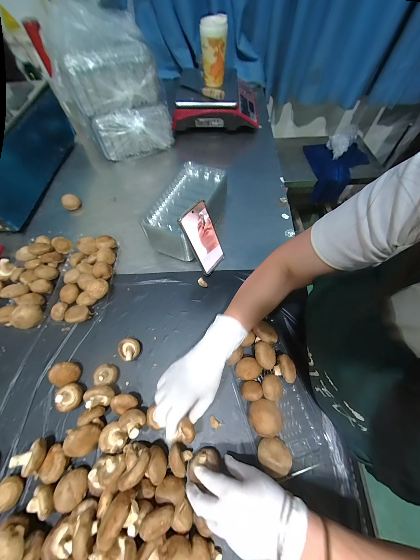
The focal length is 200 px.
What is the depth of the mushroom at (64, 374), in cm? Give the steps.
Edges: (47, 374), (81, 373)
True span parallel to the image plane ≈ 6.3 cm
Apparent span = √((81 - 47)² + (374 - 373)²) = 34 px
Distance from the camera = focal length × true span / apparent span = 200 × 6.3 / 34 = 37.1 cm
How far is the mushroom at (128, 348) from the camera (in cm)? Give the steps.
Edges: (117, 349), (141, 349)
True span parallel to the image plane ≈ 4.8 cm
Apparent span = 141 - 117 = 24 px
Distance from the camera = focal length × true span / apparent span = 200 × 4.8 / 24 = 40.0 cm
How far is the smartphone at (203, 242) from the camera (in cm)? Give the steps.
Edges: (189, 209), (217, 265)
True span parallel to the image plane ≈ 13.8 cm
Apparent span = √((217 - 189)² + (265 - 209)²) = 63 px
Distance from the camera = focal length × true span / apparent span = 200 × 13.8 / 63 = 43.8 cm
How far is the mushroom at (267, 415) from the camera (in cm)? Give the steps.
Edges: (264, 398), (264, 437)
True span parallel to the image plane ≈ 6.5 cm
Apparent span = 437 - 398 = 39 px
Distance from the camera = focal length × true span / apparent span = 200 × 6.5 / 39 = 33.3 cm
